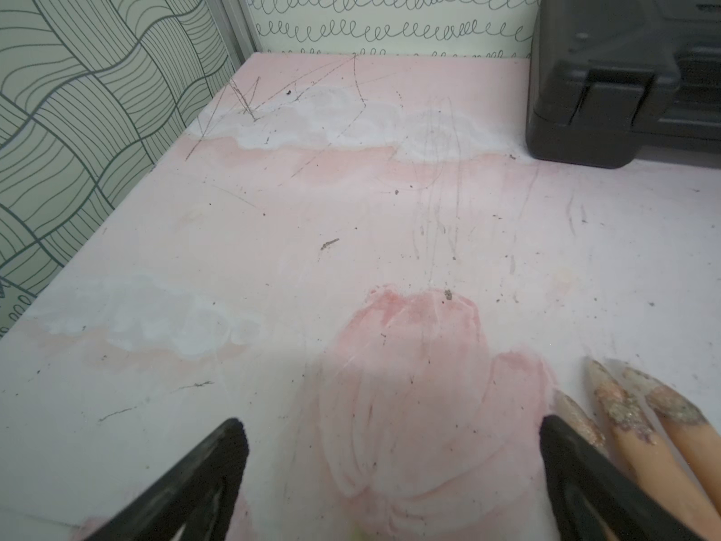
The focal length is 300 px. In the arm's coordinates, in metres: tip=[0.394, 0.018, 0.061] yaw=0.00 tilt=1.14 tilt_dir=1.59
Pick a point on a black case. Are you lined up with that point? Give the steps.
Black case: at (679, 74)
Spot straight below the gripper: (399, 459)
Error right in the picture: about 0.164 m
Error up in the picture: about 0.165 m
Picture right, in the arm's axes = (cos(yaw), sin(yaw)) = (cos(0.00), sin(0.00)) = (1.000, 0.000)
Picture up, in the arm's axes = (-sin(yaw), cos(yaw)) = (0.000, 1.000)
Move = error right * picture right + error up * picture up = 0.164 * (1.000, 0.000) + 0.165 * (0.000, 1.000) = (0.164, 0.165) m
Target = tip + move = (0.394, 0.018) + (0.164, 0.165) = (0.558, 0.183) m
Distance to move = sqrt(0.164^2 + 0.165^2) = 0.233 m
Lined up (within 0.02 m)? 0.233 >= 0.02, so no
